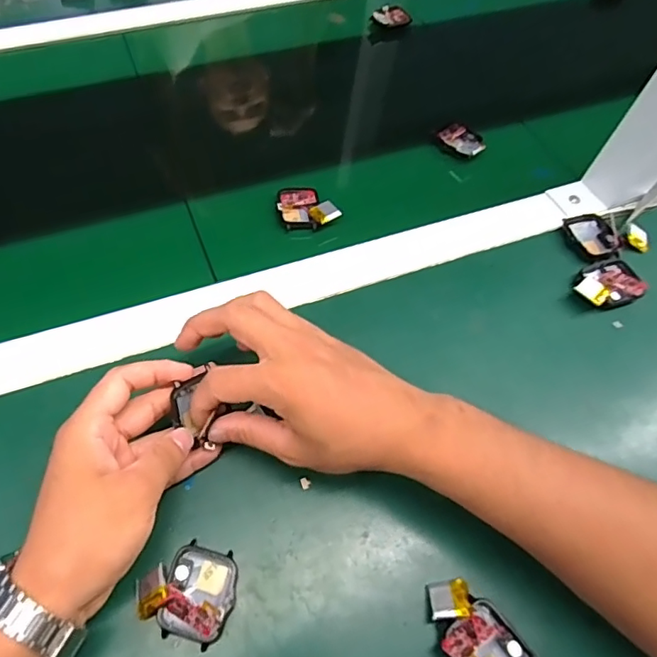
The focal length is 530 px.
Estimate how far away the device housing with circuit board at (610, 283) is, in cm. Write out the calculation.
Edges: (572, 286), (647, 285)
Actual size ~ 6.2 cm
Apparent size = sqrt((647 - 572)**2 + (286 - 285)**2) = 75 px
Distance from the camera = focal length * actual size / apparent size = 530 * 6.2 / 75 = 43.8 cm
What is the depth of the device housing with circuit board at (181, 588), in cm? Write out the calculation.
Edges: (195, 539), (196, 643)
Actual size ~ 5.8 cm
Apparent size = sqrt((196 - 195)**2 + (643 - 539)**2) = 104 px
Distance from the camera = focal length * actual size / apparent size = 530 * 5.8 / 104 = 29.6 cm
